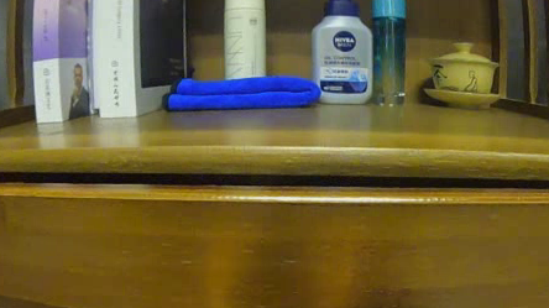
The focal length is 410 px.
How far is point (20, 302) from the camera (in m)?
0.164
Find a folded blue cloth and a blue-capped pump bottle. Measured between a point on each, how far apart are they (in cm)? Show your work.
Folded blue cloth: at (242, 93), depth ≈ 34.4 cm
Blue-capped pump bottle: at (341, 50), depth ≈ 36.7 cm
Difference in the image plane ≈ 11.2 cm
Depth difference = 36.7 - 34.4 = 2.3 cm
Straight-line distance = sqrt(difference in the image plane^2 + depth difference^2) = sqrt(11.2^2 + 2.3^2) = 11.4 cm
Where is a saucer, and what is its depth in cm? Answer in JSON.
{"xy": [463, 98], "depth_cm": 38.6}
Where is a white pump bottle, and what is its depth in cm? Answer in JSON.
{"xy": [244, 21], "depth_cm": 36.6}
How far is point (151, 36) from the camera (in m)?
0.328
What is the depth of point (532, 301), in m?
0.140
